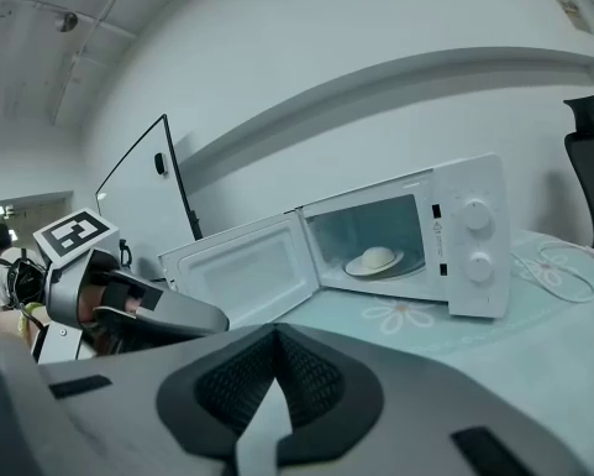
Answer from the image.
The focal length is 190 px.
Question: Estimate how far from the lens the spot at pixel 151,220 is. Reply in plain English.
Answer: Relative to the camera, the spot at pixel 151,220 sits at a depth of 0.918 m.

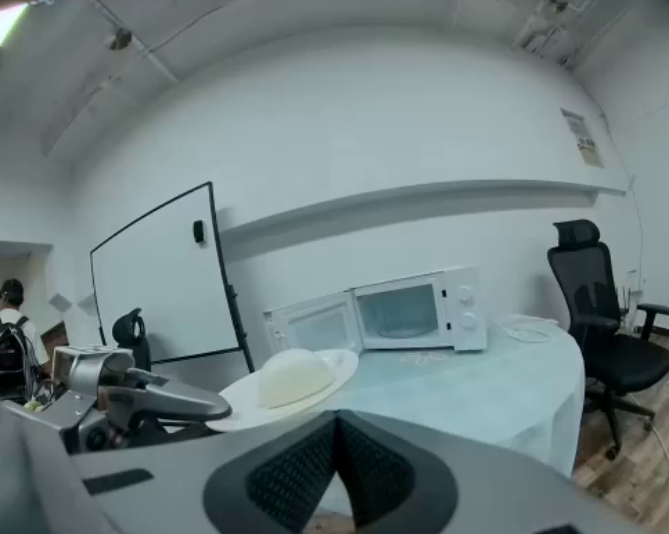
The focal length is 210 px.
Question: Estimate how far from the lens the spot at pixel 180,141 is. Reply in plain English.
Answer: Relative to the camera, the spot at pixel 180,141 sits at a depth of 1.242 m.

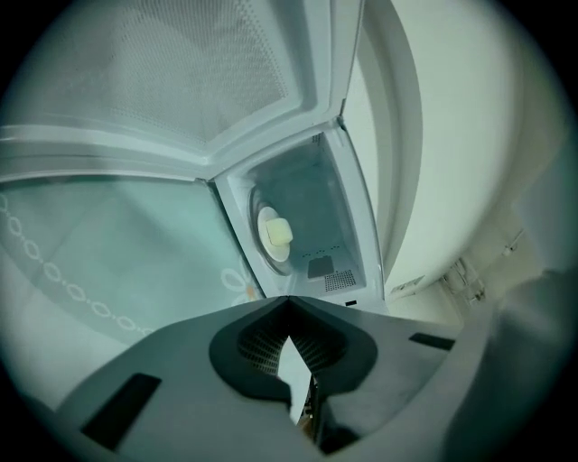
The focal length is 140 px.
Question: Estimate how far from the lens the spot at pixel 188,237 is. Reply in plain English.
Answer: Relative to the camera, the spot at pixel 188,237 sits at a depth of 0.170 m.

